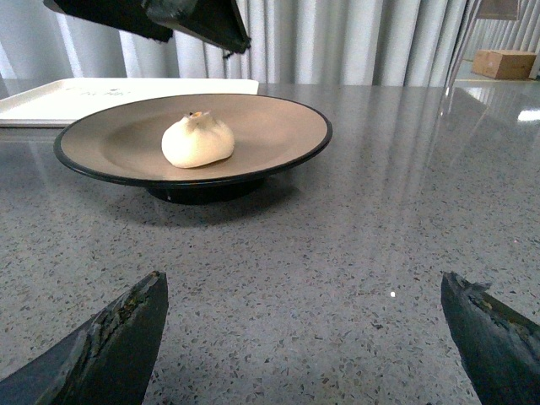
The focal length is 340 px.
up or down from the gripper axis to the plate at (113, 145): Down
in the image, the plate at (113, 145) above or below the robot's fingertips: Above
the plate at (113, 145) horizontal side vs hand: Left
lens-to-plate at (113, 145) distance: 29.8cm
